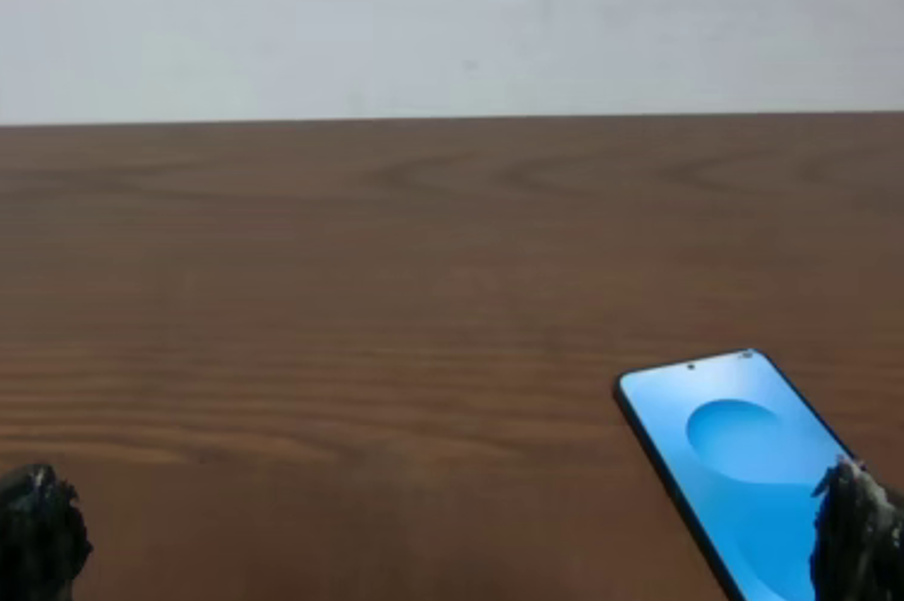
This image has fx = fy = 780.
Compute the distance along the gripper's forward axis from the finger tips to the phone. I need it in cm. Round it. 18 centimetres
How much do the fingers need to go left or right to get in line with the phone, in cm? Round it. right by 11 centimetres
